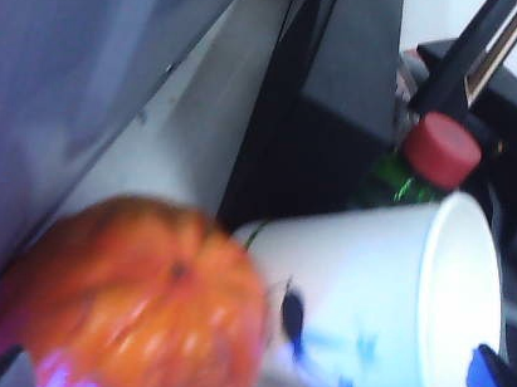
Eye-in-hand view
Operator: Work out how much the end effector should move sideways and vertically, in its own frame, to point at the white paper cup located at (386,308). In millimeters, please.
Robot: It's 31 millimeters right and 45 millimeters down in the gripper's frame.
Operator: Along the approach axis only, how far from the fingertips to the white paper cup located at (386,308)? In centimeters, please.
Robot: Roughly 4.9 centimeters.
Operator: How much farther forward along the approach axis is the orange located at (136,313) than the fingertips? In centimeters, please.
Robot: Roughly 3.0 centimeters.
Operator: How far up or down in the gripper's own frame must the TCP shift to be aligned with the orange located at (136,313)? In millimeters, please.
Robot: For the arm to point straight at the orange located at (136,313), its up/down shift in gripper coordinates is 26 millimeters down.
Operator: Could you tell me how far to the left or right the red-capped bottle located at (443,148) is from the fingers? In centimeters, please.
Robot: 6.0 centimeters right or so.
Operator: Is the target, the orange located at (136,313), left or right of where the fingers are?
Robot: From what I can see, left.
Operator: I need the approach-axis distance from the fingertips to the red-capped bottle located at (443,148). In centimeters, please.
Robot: The red-capped bottle located at (443,148): 12.3 centimeters.
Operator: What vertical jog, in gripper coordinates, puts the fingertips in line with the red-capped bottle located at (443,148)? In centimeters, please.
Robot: Go 4.0 centimeters down.
